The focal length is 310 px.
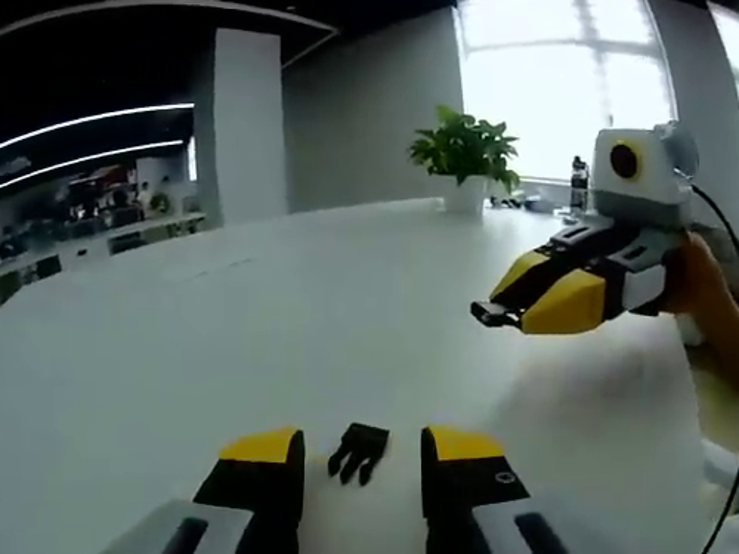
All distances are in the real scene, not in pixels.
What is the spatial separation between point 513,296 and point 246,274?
36.7 centimetres

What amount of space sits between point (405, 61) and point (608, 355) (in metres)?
2.984

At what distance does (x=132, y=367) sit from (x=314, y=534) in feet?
0.653

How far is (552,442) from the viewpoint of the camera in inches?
4.71

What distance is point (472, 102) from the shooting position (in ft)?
7.190

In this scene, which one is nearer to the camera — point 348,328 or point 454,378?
point 454,378

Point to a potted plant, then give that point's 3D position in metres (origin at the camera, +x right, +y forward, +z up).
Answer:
(464, 154), at (0.300, 0.895, 0.383)

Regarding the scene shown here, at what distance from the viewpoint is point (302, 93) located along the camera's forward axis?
11.025ft

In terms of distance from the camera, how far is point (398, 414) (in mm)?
154

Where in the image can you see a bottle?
[580, 185]

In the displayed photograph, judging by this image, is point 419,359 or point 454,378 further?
point 419,359

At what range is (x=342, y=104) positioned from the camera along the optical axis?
300.6 centimetres

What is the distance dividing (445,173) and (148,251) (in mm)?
934

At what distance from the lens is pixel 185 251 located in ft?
2.070

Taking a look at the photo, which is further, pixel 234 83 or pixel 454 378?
pixel 234 83

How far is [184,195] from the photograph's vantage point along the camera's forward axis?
4540mm

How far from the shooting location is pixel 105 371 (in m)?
0.178

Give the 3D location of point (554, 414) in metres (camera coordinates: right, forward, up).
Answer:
(0.103, 0.138, -0.074)

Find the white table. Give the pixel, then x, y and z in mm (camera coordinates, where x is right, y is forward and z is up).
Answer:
(235, 343), at (-107, 231, -53)

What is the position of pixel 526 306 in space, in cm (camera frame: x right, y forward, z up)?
(9.3, 16.7, -1.7)
